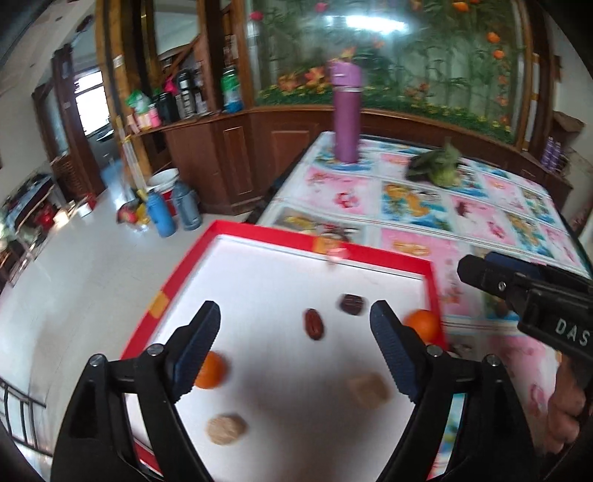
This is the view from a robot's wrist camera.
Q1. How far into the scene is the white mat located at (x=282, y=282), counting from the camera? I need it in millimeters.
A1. 234 mm.

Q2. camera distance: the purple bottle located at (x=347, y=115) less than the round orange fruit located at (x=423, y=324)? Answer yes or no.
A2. No.

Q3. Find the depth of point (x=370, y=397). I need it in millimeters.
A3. 133 mm.

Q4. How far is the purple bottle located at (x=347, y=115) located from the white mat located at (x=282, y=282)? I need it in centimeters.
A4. 36.4 cm.

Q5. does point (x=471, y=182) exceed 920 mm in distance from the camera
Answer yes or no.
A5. No.

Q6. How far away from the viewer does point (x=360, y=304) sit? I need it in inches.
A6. 7.7 in.

